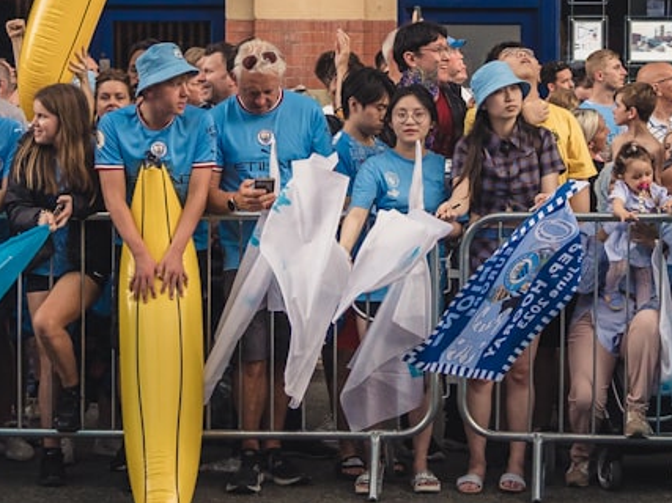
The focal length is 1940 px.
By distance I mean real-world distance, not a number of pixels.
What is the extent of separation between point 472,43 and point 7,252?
24.4 ft

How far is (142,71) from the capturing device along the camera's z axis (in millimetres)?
8413

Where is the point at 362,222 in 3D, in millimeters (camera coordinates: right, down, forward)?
(115, -125, 8351)

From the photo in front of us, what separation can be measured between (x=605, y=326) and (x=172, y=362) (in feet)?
6.26

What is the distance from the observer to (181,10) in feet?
50.4

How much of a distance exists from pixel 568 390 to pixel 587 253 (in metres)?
0.80

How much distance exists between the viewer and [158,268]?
801 cm

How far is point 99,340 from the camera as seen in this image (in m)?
8.62

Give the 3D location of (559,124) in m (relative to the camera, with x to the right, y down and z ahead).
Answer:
(1.06, -0.60, 9.19)

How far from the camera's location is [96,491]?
840cm

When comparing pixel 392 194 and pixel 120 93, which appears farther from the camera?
pixel 120 93

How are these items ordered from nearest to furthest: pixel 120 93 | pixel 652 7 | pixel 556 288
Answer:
pixel 556 288
pixel 120 93
pixel 652 7

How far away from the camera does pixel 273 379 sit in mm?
8621

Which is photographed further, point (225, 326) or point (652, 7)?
point (652, 7)

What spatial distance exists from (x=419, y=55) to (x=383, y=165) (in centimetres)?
120

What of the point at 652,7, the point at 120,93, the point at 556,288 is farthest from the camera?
the point at 652,7

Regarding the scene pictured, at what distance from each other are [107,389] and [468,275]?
1680 mm

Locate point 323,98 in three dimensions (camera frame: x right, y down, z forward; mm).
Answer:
(-95, -1153, 14595)

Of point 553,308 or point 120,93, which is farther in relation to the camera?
point 120,93

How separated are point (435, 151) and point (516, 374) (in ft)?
3.71

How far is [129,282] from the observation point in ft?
26.3

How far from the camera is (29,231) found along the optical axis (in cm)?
833

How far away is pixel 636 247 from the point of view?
331 inches
